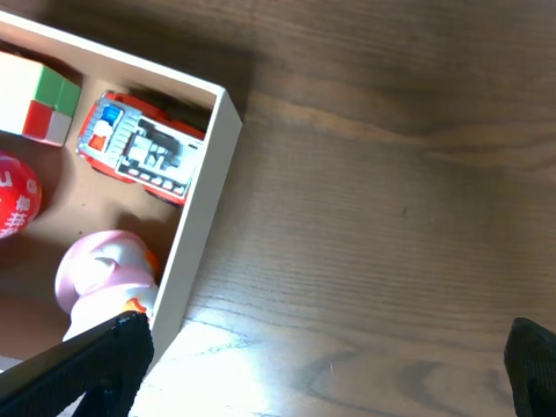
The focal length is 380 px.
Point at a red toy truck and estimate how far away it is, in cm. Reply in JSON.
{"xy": [139, 146], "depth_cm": 22.9}
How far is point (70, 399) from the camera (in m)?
0.068
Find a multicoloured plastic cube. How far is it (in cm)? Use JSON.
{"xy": [16, 99], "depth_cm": 24.4}
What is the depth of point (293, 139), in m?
0.318
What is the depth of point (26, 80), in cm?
24.4
